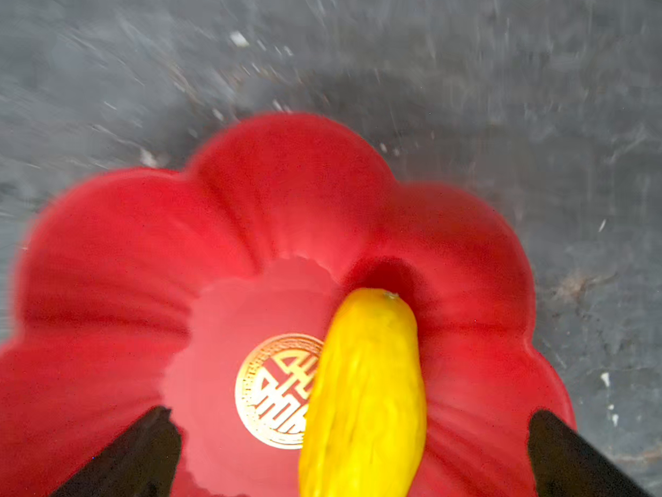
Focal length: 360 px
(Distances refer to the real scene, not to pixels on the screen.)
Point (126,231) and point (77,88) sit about 8 cm from each other.
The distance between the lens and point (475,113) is 19 cm.
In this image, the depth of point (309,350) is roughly 20 cm.
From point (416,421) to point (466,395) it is 4 cm.
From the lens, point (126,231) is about 17 cm away.
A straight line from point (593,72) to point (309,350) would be 21 cm long.
